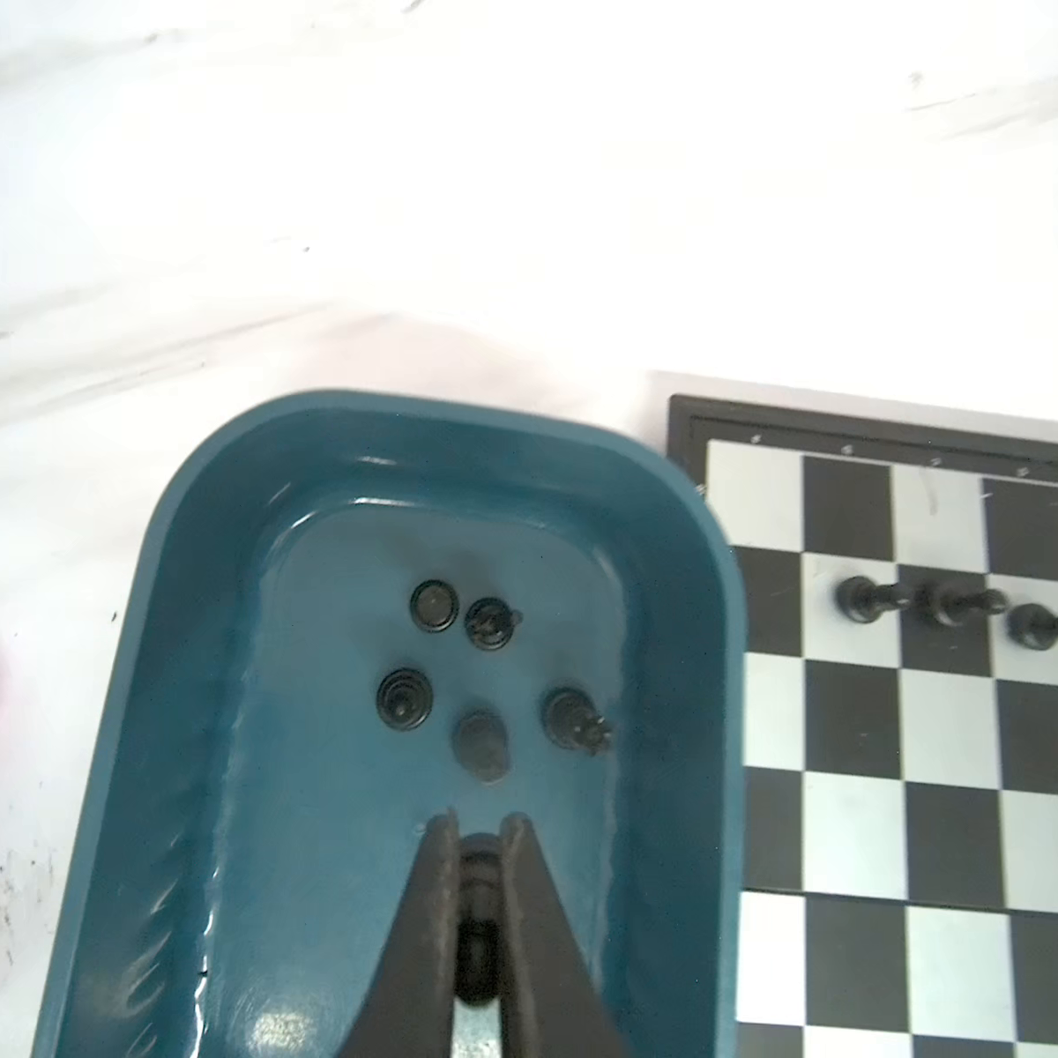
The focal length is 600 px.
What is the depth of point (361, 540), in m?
0.22
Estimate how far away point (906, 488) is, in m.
0.23
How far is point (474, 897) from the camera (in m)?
0.08
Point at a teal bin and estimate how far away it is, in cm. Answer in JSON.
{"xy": [191, 642], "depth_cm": 17.9}
